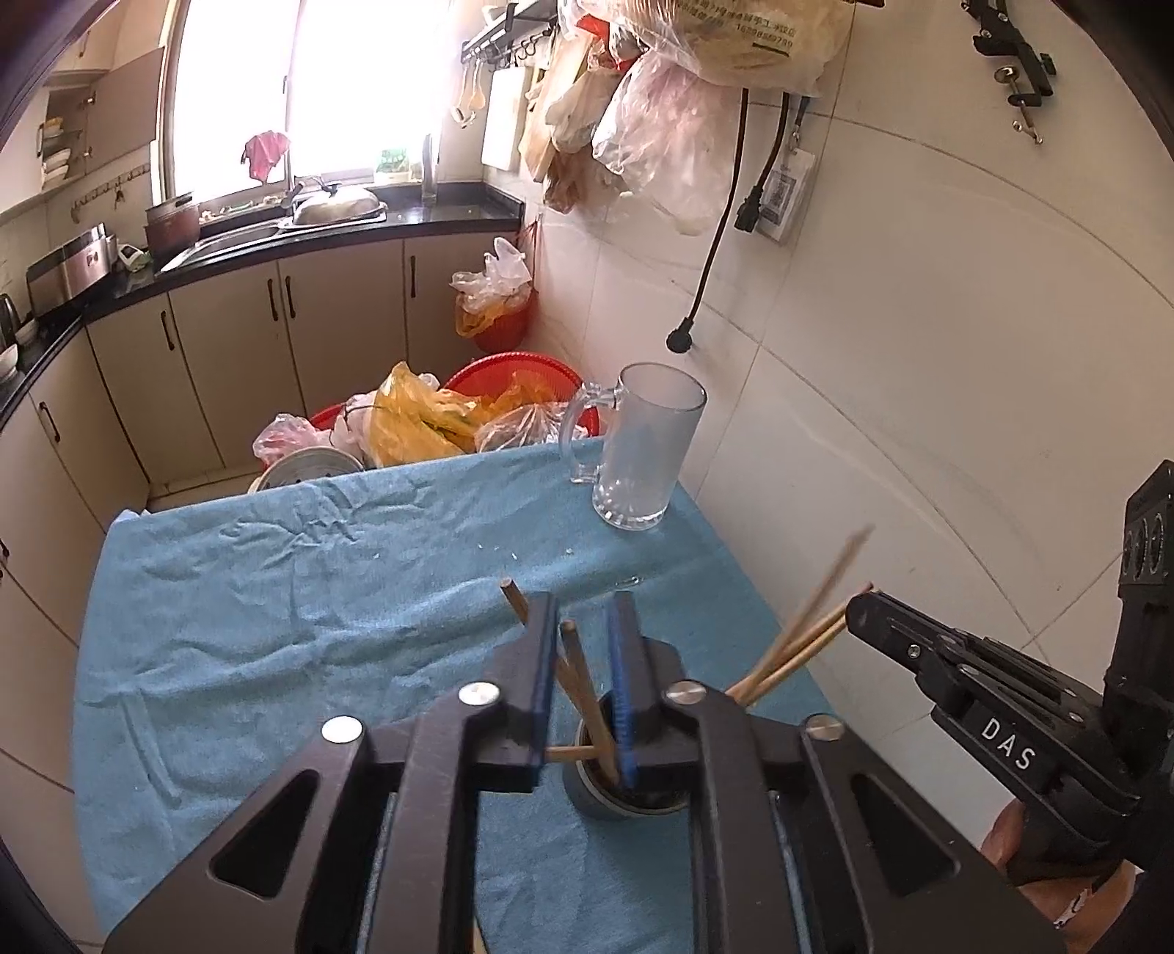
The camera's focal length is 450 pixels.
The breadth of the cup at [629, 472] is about 0.12 m.
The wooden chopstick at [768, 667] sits 0.20 m from the camera.
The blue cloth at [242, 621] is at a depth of 0.30 m.
